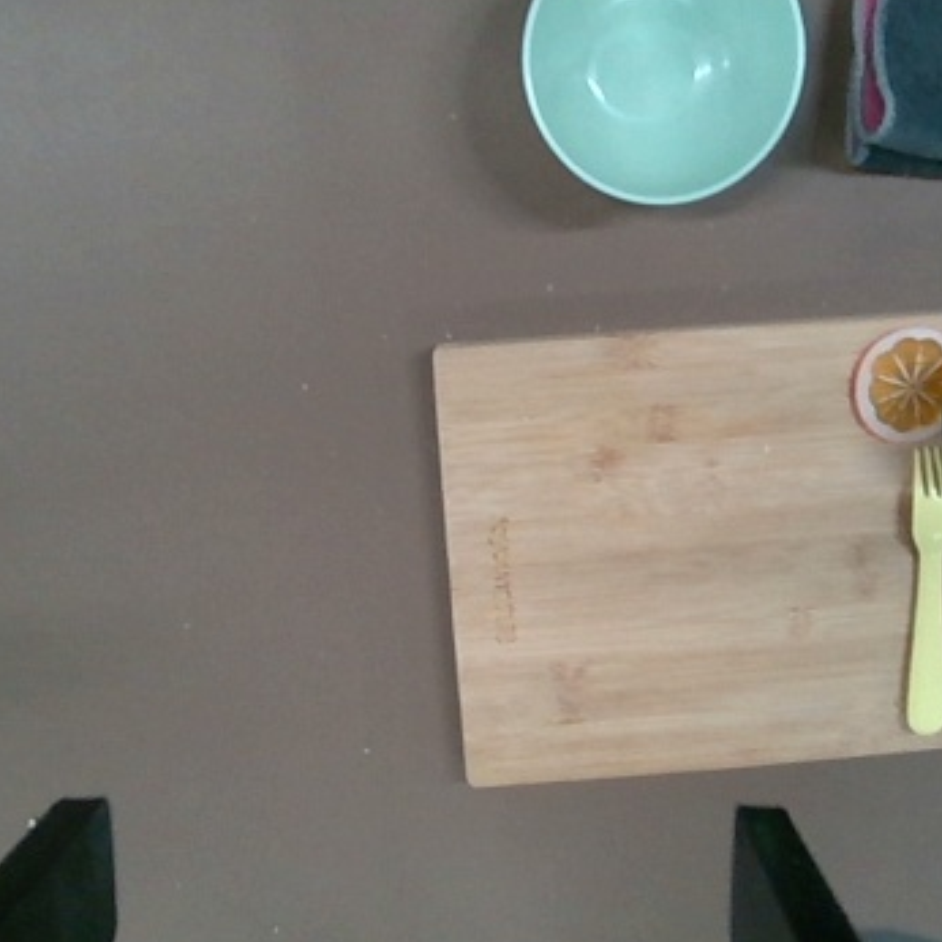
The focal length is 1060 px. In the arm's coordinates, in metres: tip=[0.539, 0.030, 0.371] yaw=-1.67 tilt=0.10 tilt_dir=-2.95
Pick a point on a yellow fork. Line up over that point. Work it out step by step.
Yellow fork: pixel (935, 469)
Where the gripper would land: (450, 415)
Error right in the image ≈ 0.241 m
Error up in the image ≈ -0.030 m
Image right, in the arm's axes = (cos(yaw), sin(yaw)) = (cos(-1.67), sin(-1.67)) = (-0.099, -0.995)
Image up, in the arm's axes = (-sin(yaw), cos(yaw)) = (0.995, -0.099)
Move = error right × image right + error up × image up = 0.241 × (-0.099, -0.995) + (-0.030) × (0.995, -0.099) = (-0.054, -0.237) m
Goal = tip + move = (0.539, 0.030) + (-0.054, -0.237) = (0.485, -0.207) m
Length of the move = √((-0.054)² + (-0.237)²) = 0.243 m
Already lined up (within 0.02 m)? 0.243 ≥ 0.02, so no
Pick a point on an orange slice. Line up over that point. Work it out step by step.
Orange slice: pixel (910, 374)
Where the gripper would land: (450, 415)
Error right in the image ≈ 0.225 m
Error up in the image ≈ 0.018 m
Image right, in the arm's axes = (cos(yaw), sin(yaw)) = (cos(-1.67), sin(-1.67)) = (-0.099, -0.995)
Image up, in the arm's axes = (-sin(yaw), cos(yaw)) = (0.995, -0.099)
Move = error right × image right + error up × image up = 0.225 × (-0.099, -0.995) + 0.018 × (0.995, -0.099) = (-0.004, -0.226) m
Goal = tip + move = (0.539, 0.030) + (-0.004, -0.226) = (0.535, -0.196) m
Length of the move = √((-0.004)² + (-0.226)²) = 0.226 m
Already lined up (within 0.02 m)? 0.226 ≥ 0.02, so no
